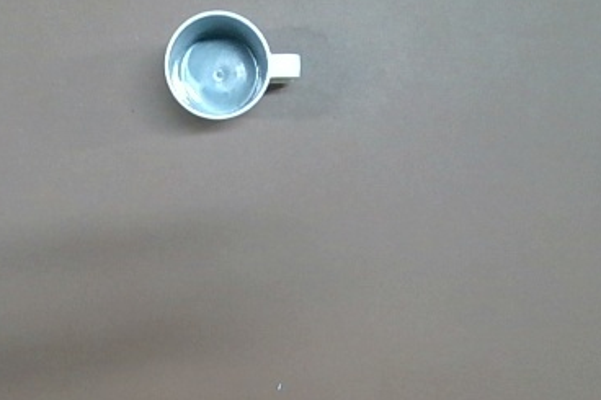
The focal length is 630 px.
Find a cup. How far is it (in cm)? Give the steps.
Location: (219, 64)
Endpoints: (195, 113), (256, 26)
Apparent size = √((256 − 195)² + (113 − 26)²) = 106 px
Physical size ≈ 9.4 cm
Depth = focal length × physical size ÷ apparent size = 630 × 9.4 ÷ 106 = 55.9 cm
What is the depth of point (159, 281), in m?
0.63
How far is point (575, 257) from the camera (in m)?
0.62
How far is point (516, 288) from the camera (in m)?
0.62
